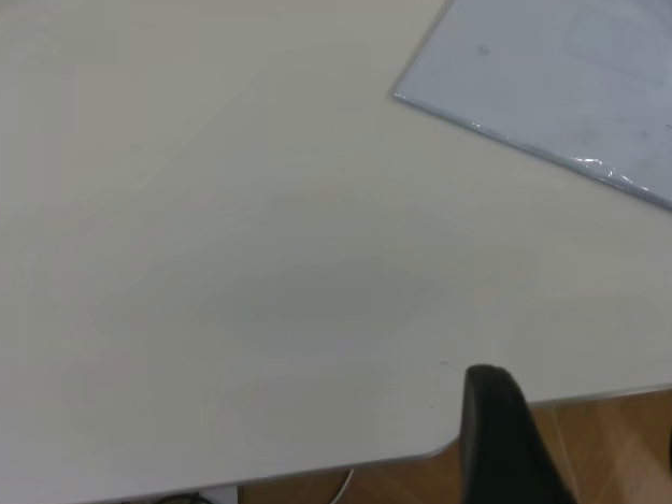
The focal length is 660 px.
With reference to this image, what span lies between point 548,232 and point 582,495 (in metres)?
0.937

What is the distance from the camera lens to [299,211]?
53.5 cm

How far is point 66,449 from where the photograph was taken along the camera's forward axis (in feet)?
1.492

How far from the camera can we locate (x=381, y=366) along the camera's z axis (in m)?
0.479

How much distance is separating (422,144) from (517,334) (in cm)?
18.1

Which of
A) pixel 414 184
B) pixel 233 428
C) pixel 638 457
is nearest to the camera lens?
pixel 233 428

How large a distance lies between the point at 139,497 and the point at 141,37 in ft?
1.321

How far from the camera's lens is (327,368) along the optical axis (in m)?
0.478

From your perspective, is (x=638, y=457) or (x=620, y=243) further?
(x=638, y=457)

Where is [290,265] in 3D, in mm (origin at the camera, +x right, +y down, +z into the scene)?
(-35, 11, 514)

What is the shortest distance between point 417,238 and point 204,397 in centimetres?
20.3

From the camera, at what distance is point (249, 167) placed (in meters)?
0.553

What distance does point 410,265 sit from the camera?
1.684 feet

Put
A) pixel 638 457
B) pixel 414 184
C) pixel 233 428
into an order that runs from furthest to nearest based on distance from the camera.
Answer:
pixel 638 457
pixel 414 184
pixel 233 428

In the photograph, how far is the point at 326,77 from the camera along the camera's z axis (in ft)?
1.946

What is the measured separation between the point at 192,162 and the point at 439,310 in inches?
9.36

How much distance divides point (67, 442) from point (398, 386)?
0.762ft

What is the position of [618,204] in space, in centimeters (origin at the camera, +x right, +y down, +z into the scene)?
(22.8, -3.8, 53.4)

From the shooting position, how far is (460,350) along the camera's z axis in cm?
48.4

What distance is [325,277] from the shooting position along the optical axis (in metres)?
0.509

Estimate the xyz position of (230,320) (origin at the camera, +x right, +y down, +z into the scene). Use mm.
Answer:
(-79, 52, 495)

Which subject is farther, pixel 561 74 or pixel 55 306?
pixel 561 74
